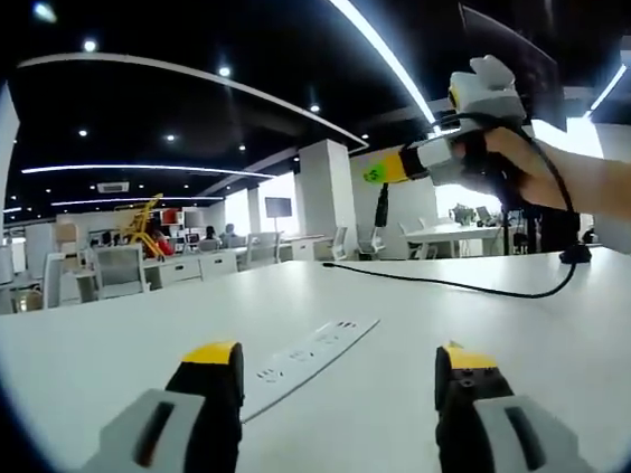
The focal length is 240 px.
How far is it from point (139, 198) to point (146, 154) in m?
2.29

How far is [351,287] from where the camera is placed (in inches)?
19.14

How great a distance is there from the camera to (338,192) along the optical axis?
4378 mm

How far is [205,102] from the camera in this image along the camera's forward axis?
2.77 metres

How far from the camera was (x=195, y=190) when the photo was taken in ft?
19.95

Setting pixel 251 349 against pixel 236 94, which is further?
pixel 236 94

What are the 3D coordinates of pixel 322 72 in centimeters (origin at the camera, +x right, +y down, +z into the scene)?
(5.2, -212.5, 252.3)

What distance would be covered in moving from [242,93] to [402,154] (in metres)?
3.42

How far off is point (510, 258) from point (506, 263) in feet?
0.18

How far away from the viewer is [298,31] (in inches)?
68.61

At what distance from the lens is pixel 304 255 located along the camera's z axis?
10.261 feet

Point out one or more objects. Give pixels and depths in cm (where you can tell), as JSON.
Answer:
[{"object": "black cable", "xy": [451, 284]}, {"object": "white power strip", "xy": [309, 359], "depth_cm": 21.2}, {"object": "white desk", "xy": [585, 339]}]

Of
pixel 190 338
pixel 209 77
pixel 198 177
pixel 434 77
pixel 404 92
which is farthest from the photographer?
pixel 198 177

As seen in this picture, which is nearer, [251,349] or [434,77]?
[251,349]

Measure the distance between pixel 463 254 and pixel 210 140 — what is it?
4899 millimetres

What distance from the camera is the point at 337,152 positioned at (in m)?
4.44

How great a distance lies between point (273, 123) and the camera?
12.650ft

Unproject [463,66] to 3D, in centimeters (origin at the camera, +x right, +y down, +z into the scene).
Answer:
(190.1, -226.1, 203.8)
